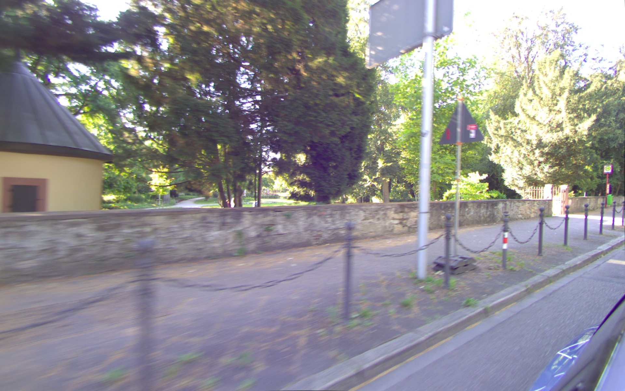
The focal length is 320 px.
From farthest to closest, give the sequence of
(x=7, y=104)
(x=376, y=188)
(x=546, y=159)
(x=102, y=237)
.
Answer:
(x=376, y=188)
(x=546, y=159)
(x=7, y=104)
(x=102, y=237)

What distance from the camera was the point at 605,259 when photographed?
7.17m

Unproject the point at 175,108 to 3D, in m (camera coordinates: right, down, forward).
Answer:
(-2.79, -1.70, 6.83)

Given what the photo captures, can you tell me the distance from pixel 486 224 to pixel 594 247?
3882mm

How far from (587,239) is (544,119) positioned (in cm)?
1521

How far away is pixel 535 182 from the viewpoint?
20.4 meters

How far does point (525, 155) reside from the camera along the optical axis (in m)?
20.1

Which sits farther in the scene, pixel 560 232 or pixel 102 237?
pixel 560 232

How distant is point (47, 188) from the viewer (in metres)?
7.82

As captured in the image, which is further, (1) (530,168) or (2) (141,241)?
(1) (530,168)

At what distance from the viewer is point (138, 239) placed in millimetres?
5141

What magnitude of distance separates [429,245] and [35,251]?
23.7 ft

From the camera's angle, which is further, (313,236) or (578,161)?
(578,161)

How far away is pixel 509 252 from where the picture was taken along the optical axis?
7038mm

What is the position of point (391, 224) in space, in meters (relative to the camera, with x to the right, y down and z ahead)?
(2.29, 0.86, 8.97)

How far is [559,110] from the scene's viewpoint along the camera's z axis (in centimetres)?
2069

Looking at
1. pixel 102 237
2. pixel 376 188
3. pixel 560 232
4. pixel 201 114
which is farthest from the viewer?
pixel 376 188

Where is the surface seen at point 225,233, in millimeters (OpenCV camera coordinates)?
(-1533, 735, 5981)

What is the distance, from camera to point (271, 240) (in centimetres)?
657

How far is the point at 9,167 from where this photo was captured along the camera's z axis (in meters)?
7.29

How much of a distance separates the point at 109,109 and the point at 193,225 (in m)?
12.1

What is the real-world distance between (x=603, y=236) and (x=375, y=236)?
736 centimetres

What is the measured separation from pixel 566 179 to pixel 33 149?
2806 centimetres
